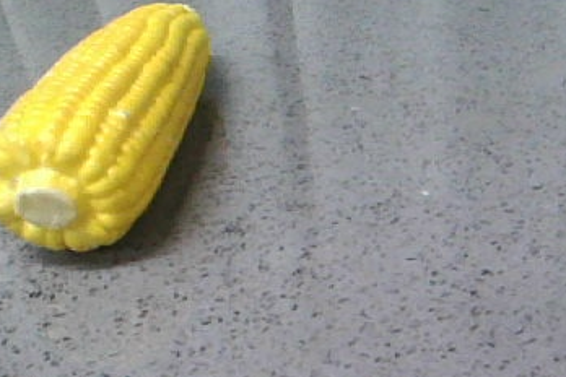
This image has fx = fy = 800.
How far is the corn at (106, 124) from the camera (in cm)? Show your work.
Real size ≈ 5.1 cm
Edges: (45, 74), (165, 173)
Size in the image = √((165 - 45)² + (173 - 74)²) = 156 px
Distance from the camera = focal length · real size / size in the image = 800 · 5.1 / 156 = 26.2 cm
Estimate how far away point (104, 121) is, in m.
0.246
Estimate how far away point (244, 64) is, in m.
0.398
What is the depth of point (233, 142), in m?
0.324
